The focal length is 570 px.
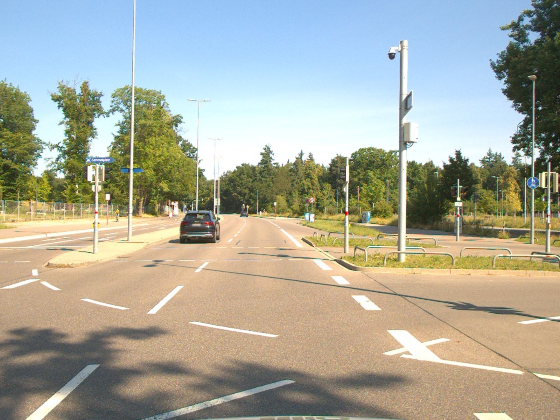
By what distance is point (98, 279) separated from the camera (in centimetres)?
1262

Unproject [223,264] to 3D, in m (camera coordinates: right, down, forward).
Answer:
(-1.66, 1.50, 16.51)

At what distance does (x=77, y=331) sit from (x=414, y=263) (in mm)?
10031

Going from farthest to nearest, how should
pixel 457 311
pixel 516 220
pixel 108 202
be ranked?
pixel 516 220
pixel 108 202
pixel 457 311

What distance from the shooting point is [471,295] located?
421 inches

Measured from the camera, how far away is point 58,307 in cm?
904

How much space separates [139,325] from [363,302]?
12.4ft

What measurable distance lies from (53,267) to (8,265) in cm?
191

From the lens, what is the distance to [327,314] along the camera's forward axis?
27.5ft

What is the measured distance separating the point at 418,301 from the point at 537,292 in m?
3.26

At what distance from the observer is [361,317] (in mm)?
8221

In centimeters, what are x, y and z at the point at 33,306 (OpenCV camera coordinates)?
(-398, 148, 907)

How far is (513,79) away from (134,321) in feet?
119

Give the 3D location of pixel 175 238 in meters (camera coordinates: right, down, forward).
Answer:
(-5.93, 1.56, 31.89)

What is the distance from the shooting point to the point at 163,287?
37.1 ft

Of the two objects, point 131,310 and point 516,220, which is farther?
point 516,220

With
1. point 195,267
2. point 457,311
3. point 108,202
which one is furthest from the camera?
point 108,202

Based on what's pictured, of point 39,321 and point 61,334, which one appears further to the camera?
point 39,321

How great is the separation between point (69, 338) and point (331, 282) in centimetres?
637

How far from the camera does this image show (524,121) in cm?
4173

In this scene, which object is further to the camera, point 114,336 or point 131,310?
point 131,310

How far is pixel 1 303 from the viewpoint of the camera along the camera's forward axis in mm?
9406

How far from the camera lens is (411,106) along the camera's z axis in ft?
52.1
